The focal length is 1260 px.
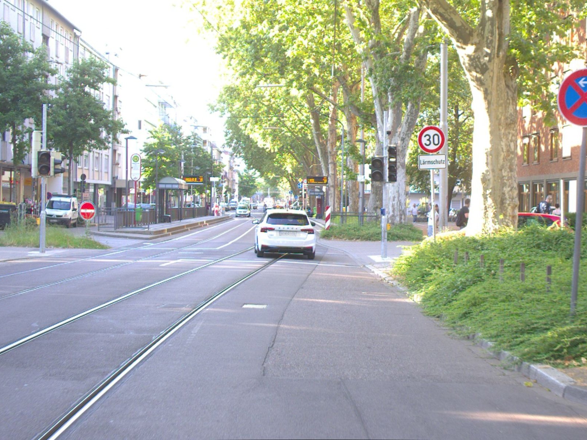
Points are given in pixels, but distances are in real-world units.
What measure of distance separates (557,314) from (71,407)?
5779 millimetres

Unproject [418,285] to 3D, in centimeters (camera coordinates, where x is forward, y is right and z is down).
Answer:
(2475, 247, 129)

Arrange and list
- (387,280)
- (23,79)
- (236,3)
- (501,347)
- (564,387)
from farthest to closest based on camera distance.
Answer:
(23,79) → (236,3) → (387,280) → (501,347) → (564,387)

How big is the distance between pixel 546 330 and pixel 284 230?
23.0 metres

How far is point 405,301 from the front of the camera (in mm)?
21249

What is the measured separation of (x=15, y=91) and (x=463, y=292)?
145ft

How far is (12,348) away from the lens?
1315 cm

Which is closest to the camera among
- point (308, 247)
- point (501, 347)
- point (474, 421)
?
point (474, 421)

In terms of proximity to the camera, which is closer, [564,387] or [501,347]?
[564,387]

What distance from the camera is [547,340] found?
1227cm

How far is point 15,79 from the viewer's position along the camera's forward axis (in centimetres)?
5960

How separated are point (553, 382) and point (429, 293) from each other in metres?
10.6

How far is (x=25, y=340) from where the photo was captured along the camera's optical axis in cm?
1377

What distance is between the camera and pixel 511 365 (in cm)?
1270

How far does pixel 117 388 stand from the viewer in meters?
10.5

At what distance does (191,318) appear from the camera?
16.7 metres

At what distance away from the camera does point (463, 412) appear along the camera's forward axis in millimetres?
9696

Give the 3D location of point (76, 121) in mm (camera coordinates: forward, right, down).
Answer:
(75320, -12950, -5821)

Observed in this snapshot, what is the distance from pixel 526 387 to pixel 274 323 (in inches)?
215

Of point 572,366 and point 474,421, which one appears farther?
point 572,366

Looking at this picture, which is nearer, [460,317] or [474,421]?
[474,421]

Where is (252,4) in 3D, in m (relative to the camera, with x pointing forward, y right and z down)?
(29.09, -0.94, -4.95)

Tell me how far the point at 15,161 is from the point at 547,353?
204ft
